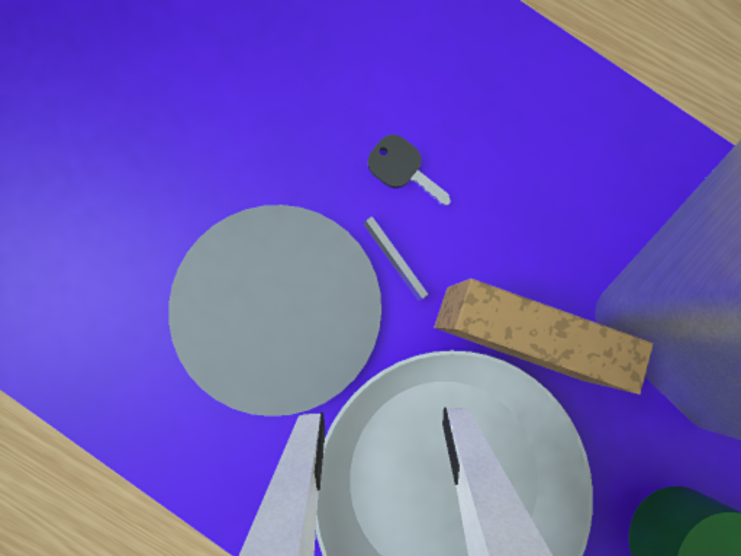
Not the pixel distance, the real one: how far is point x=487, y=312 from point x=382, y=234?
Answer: 59 millimetres
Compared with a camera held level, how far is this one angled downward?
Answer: 83°
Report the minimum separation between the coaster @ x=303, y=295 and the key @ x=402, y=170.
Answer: 28 millimetres
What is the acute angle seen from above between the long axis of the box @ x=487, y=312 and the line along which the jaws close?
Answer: 22°
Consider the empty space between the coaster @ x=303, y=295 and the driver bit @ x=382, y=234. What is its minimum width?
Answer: 7 millimetres
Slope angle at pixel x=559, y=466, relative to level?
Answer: 50°
